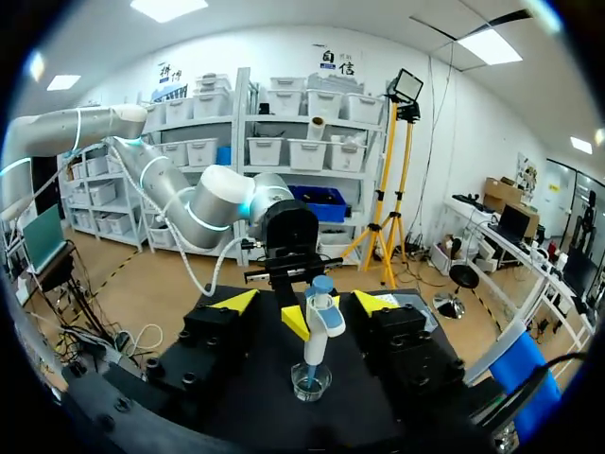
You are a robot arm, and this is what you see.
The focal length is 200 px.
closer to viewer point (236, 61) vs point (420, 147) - Point (236, 61)
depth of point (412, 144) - 1.93m
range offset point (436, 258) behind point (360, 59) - 0.42m
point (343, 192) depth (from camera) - 2.15m
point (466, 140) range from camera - 1.88m
